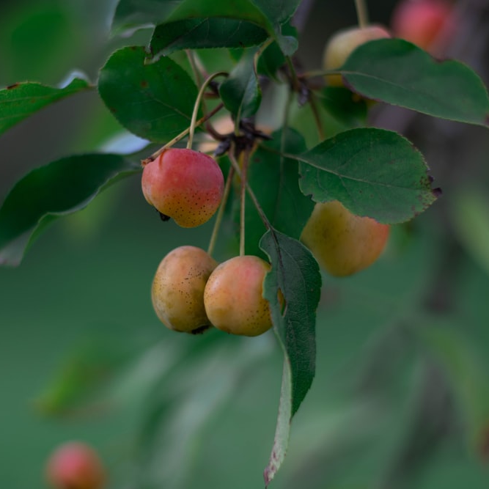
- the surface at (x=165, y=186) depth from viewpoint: 32.8 centimeters
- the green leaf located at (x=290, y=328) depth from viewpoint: 32.4 centimeters
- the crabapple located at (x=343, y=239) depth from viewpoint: 35.2 centimeters
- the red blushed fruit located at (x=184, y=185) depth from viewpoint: 32.6 centimeters
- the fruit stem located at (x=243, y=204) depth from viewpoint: 34.5 centimeters
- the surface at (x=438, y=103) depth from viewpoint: 33.8 centimeters
